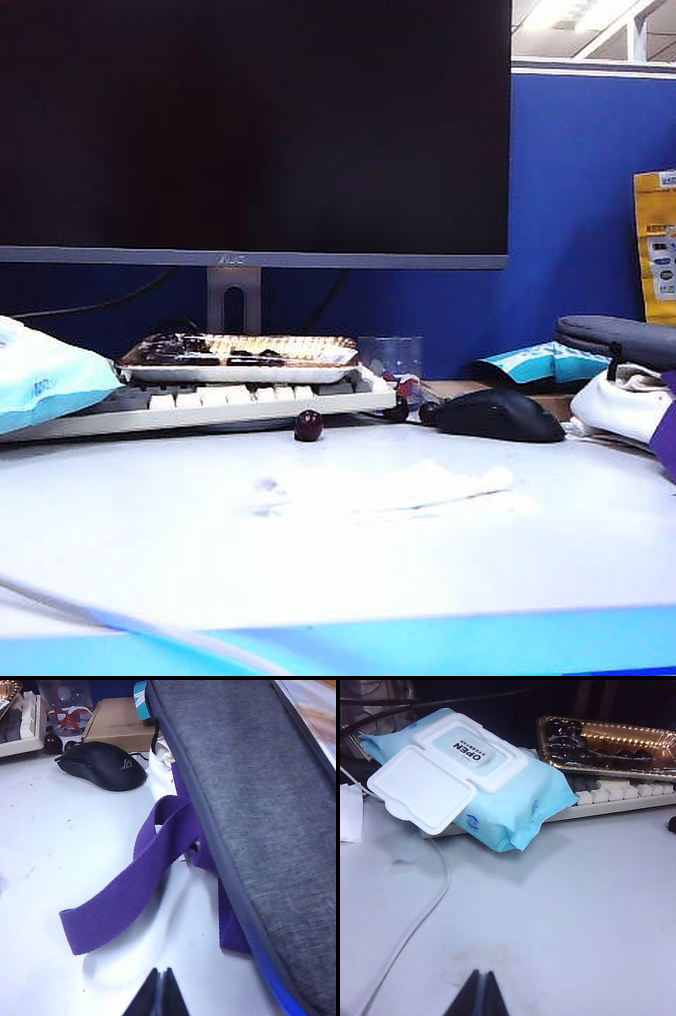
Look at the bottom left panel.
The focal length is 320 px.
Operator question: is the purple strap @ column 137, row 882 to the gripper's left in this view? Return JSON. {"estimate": true}
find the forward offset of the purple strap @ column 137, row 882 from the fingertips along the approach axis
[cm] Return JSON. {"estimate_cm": 12.0}
